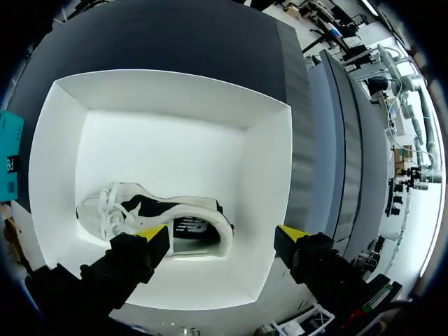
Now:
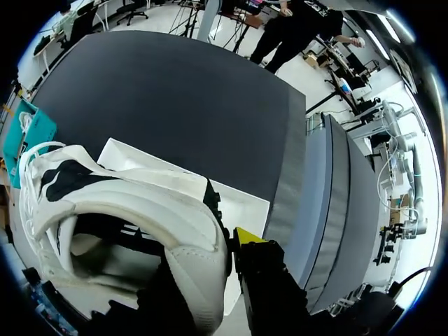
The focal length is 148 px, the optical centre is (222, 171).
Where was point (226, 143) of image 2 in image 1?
[212, 64]
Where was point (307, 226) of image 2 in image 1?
[325, 167]
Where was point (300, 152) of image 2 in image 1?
[304, 77]
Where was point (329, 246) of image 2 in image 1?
[351, 189]
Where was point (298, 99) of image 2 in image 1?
[288, 30]
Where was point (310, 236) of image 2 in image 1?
[330, 178]
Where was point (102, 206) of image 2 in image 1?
moved
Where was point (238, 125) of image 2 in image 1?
[224, 47]
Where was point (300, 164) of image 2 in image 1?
[307, 90]
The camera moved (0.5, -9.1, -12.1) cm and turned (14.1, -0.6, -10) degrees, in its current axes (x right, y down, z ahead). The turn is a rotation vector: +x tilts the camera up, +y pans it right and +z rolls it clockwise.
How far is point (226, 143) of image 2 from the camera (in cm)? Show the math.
In image 1: (212, 64)
Lens distortion: too large to triangulate
Estimated depth ≈ 46.8 cm
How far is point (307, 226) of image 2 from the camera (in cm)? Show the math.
In image 1: (325, 167)
Lens distortion: too large to triangulate
Estimated depth ≈ 64.6 cm
